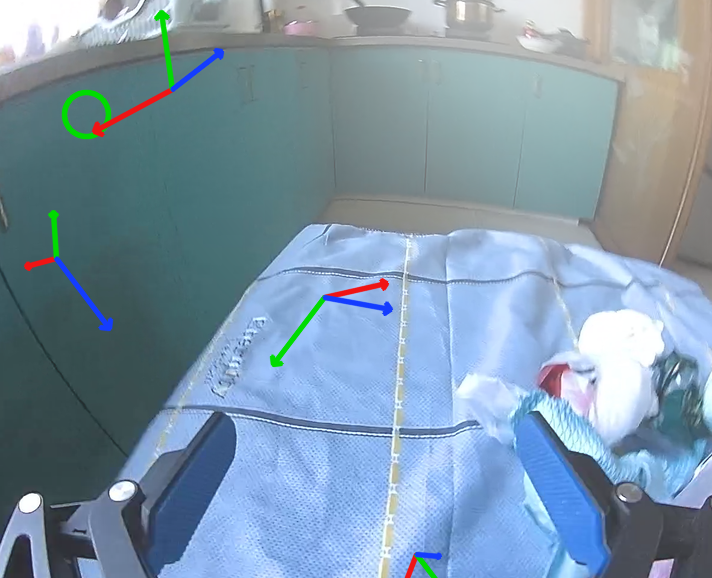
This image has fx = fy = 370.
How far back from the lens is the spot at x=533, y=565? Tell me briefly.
13.6 cm from the camera.
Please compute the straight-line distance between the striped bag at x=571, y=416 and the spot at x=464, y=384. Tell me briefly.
7.0 cm or so.
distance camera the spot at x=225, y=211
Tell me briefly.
Approximately 85.3 cm.
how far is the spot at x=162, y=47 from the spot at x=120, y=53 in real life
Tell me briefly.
Approximately 11.4 cm.
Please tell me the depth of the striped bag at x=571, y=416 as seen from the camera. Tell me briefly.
Close to 13.6 cm.
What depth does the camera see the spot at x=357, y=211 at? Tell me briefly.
Roughly 164.0 cm from the viewpoint.
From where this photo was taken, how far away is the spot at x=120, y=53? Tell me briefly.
41.5 cm from the camera.
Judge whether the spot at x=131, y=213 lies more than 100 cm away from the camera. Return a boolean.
false
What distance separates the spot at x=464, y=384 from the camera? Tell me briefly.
19.8 cm from the camera.
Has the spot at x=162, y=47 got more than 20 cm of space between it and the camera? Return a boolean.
true
